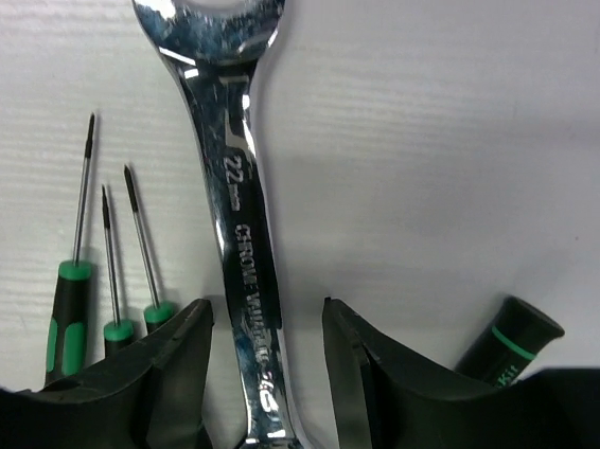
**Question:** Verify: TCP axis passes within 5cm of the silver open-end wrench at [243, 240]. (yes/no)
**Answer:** Yes

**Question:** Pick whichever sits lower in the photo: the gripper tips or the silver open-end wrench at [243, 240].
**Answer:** The gripper tips.

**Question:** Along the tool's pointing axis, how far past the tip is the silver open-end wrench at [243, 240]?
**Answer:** Approx. 0.9cm.

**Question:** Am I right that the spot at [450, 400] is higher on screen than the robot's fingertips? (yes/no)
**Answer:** No.

